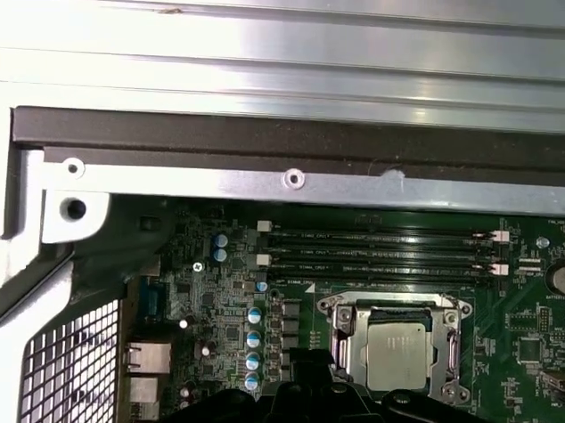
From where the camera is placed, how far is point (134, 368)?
0.193 metres

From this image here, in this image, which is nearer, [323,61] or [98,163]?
[98,163]

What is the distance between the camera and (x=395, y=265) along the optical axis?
229mm

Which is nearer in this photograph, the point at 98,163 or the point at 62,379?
the point at 98,163

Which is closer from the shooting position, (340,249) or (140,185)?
(140,185)

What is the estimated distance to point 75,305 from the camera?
0.140 meters

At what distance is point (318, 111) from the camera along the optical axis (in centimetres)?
25.9

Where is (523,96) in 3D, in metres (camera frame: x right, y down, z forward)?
(0.180, -0.086, 0.262)

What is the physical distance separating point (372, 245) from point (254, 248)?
7.7cm

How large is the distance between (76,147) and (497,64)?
0.957ft

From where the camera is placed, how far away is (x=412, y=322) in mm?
222

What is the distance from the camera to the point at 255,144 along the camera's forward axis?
80 mm

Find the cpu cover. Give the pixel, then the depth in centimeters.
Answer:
(394, 307), 22.8 centimeters

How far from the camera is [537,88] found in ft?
0.861

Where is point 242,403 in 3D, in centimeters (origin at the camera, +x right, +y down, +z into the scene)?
(-1.1, 5.5, 9.9)

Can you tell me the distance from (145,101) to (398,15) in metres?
0.195

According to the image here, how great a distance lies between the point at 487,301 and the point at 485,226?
0.164ft

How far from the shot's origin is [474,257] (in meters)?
0.229
